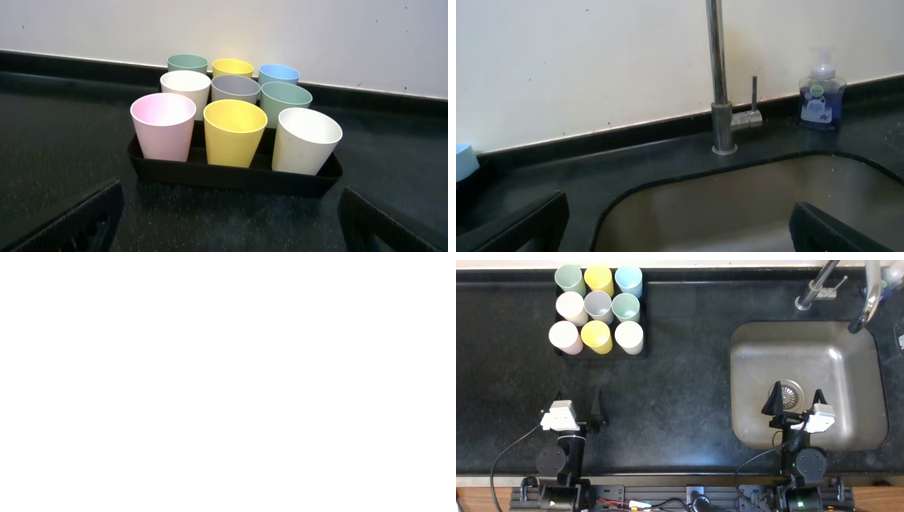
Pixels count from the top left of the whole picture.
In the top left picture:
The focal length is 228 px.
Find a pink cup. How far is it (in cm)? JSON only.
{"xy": [163, 126], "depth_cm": 23.8}
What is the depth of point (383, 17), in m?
0.412
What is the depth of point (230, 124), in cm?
30.4
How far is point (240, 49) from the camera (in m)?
0.451
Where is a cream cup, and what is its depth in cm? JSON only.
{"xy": [305, 140], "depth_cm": 24.0}
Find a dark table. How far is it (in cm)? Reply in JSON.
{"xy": [63, 140], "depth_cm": 33.2}
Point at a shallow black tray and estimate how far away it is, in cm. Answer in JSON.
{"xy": [210, 175], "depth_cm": 26.9}
